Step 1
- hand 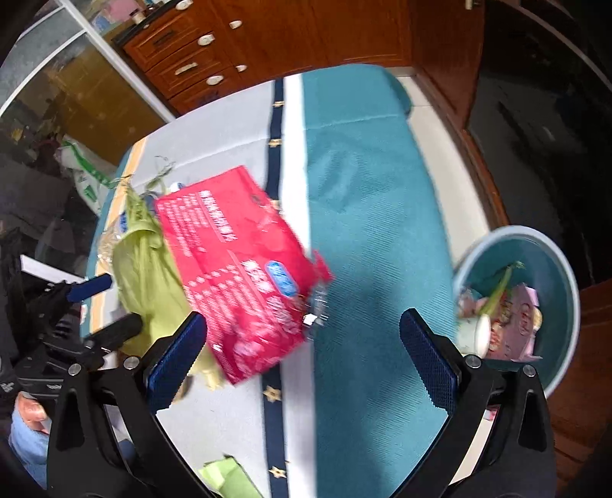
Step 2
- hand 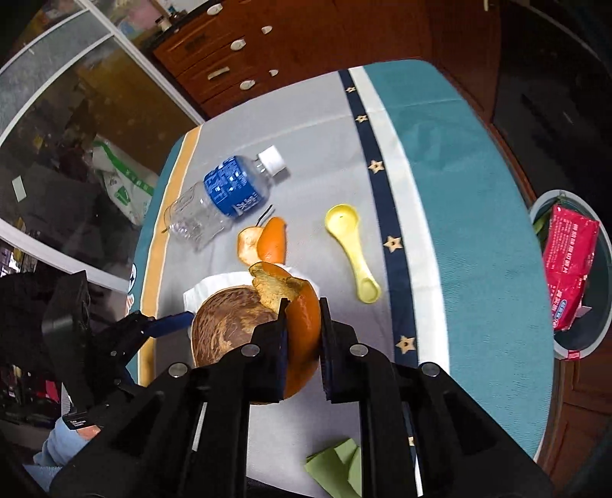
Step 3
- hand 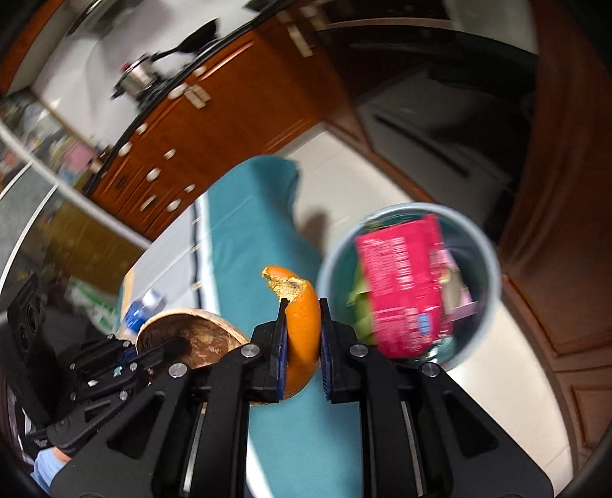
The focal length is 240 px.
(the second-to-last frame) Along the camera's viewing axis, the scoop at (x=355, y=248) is 0.209 metres out.
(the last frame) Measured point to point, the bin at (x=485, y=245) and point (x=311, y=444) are 0.296 metres apart.
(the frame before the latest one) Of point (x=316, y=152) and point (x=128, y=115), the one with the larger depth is point (x=128, y=115).
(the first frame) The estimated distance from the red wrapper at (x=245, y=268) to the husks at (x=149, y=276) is 0.086 metres.
